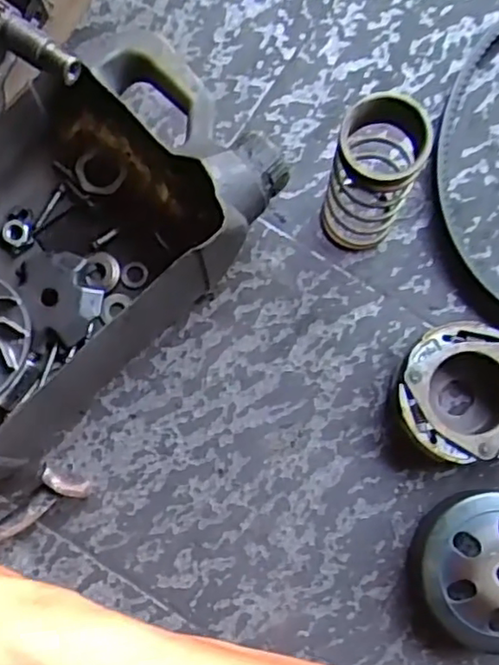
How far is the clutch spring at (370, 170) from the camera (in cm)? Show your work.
Edges: (402, 93), (345, 250)
Actual size ≈ 12.0 cm
Size in pixels = sqrt((402 - 345)^2 + (250 - 93)^2) = 167 px
Focal length ≈ 650 px
Depth = focal length * actual size / size in pixels = 650 * 12.0 / 167 = 46.7 cm
